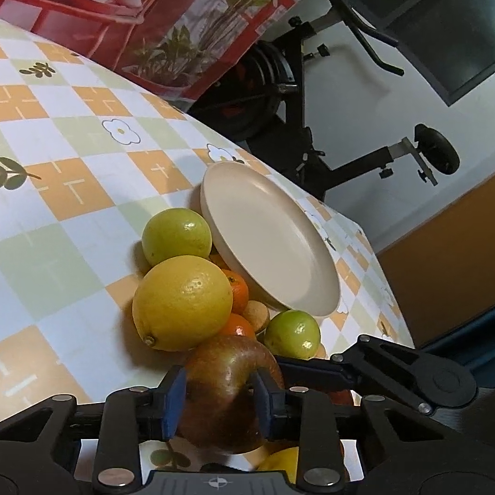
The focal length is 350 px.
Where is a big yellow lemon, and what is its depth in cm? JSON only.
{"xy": [182, 303], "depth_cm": 18.1}
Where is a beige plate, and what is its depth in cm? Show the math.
Position in the image: (268, 247)
Opposite edges: (211, 166), (324, 317)
Size in pixels = √((324 - 211)² + (317 - 166)²) = 189 px
Actual size ≈ 18.6 cm
Distance from the camera = focal length × actual size / size in pixels = 350 × 18.6 / 189 = 34.4 cm
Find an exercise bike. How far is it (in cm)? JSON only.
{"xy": [301, 98], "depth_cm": 114.6}
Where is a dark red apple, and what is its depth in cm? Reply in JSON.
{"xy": [226, 397], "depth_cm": 14.9}
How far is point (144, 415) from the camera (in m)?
0.099
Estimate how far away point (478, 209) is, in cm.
72.0
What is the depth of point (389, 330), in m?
0.498
